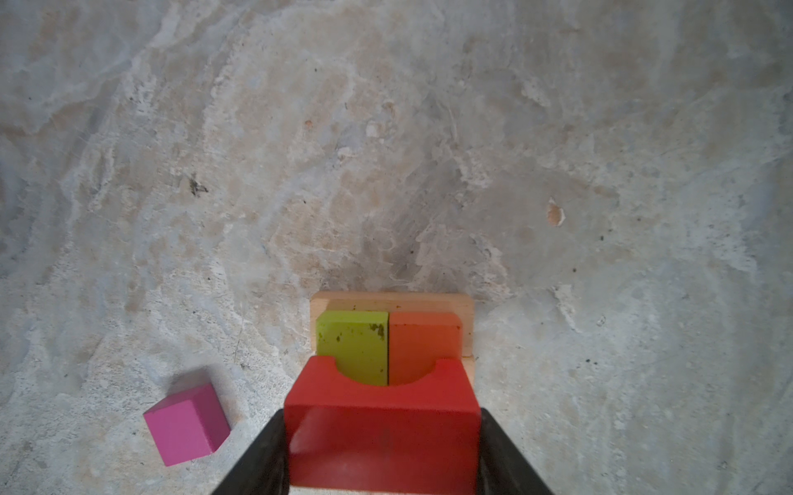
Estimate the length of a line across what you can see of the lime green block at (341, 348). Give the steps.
True span ≈ 2.9 cm
Edge pixels: (316, 348), (387, 348)
Span in pixels = 387 - 316 = 71 px
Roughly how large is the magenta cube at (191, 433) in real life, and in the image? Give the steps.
True span ≈ 3.3 cm
Edge pixels: (175, 394), (201, 456)
Span in pixels = √((201 - 175)² + (456 - 394)²) = 67 px
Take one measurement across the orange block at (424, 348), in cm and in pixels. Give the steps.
True span ≈ 2.9 cm
Edge pixels: (388, 348), (461, 348)
Span in pixels = 461 - 388 = 73 px
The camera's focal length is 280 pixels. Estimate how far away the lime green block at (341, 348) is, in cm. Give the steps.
Depth = focal length · true span / span in pixels = 280 · 2.9 / 71 = 11.4 cm
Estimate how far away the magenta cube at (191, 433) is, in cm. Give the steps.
Depth = focal length · true span / span in pixels = 280 · 3.3 / 67 = 13.8 cm
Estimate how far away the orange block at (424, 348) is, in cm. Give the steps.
Depth = focal length · true span / span in pixels = 280 · 2.9 / 73 = 11.1 cm
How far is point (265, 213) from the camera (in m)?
0.140
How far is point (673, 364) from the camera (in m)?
0.136
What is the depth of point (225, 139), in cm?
13.7
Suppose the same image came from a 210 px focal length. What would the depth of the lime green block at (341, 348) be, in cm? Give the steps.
Depth = focal length · true span / span in pixels = 210 · 2.9 / 71 = 8.6 cm
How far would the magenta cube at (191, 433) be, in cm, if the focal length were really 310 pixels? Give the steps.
Depth = focal length · true span / span in pixels = 310 · 3.3 / 67 = 15.3 cm
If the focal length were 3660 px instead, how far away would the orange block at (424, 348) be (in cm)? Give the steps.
Depth = focal length · true span / span in pixels = 3660 · 2.9 / 73 = 145.4 cm
